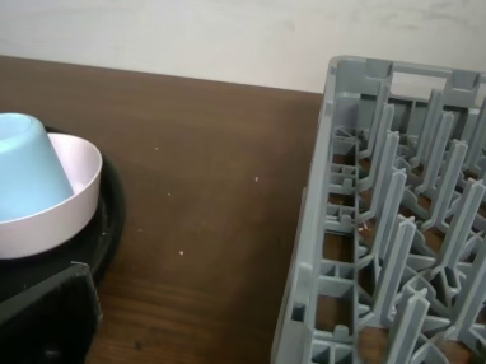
To reach the light blue cup, the hand has to go left.
To be level with the light blue cup, the gripper must still advance 7 inches.
The distance from the fingertips to the white bowl at pixel 19,237 is 11 inches.
